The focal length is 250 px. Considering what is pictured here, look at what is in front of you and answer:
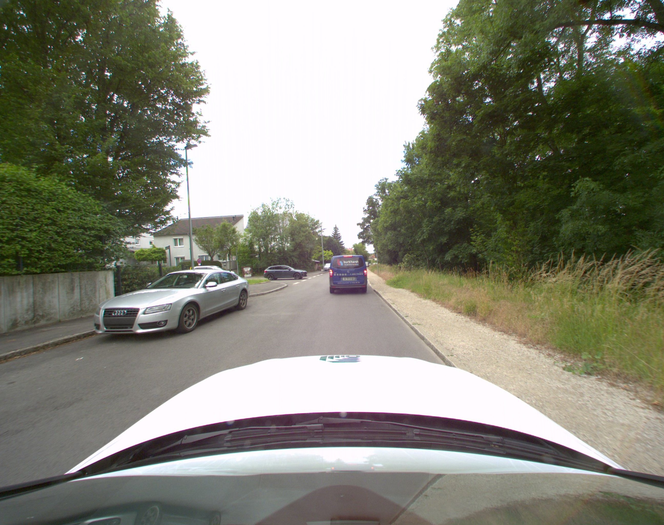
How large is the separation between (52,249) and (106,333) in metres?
3.59

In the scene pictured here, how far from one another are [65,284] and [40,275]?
140 cm

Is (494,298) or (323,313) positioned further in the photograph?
(323,313)

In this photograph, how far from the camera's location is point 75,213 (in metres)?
6.87

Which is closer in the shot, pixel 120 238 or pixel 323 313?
pixel 323 313

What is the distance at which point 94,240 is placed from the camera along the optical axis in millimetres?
7343

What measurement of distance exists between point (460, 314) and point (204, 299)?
646 centimetres

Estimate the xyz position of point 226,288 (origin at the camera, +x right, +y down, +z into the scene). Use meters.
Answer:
(-3.25, 0.80, 7.31)

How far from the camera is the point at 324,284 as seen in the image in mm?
18052

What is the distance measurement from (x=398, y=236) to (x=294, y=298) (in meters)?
12.6

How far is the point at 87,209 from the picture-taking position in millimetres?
7371

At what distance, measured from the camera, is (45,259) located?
646 centimetres

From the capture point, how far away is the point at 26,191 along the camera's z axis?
5.97 metres

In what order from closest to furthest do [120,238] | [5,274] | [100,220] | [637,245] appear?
[5,274], [637,245], [100,220], [120,238]

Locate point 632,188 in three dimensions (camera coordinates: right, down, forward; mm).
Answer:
(8565, -2082, 7187)

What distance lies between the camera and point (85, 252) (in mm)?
7005

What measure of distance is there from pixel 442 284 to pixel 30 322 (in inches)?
468

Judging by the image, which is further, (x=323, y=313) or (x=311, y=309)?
(x=311, y=309)

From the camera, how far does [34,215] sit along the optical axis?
5.98 meters

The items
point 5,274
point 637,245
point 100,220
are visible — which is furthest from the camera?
point 100,220

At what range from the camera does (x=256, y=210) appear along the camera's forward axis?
115 ft

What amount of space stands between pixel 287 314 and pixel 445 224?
13.7 m

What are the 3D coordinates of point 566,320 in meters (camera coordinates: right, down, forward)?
(3.53, 0.90, 3.81)
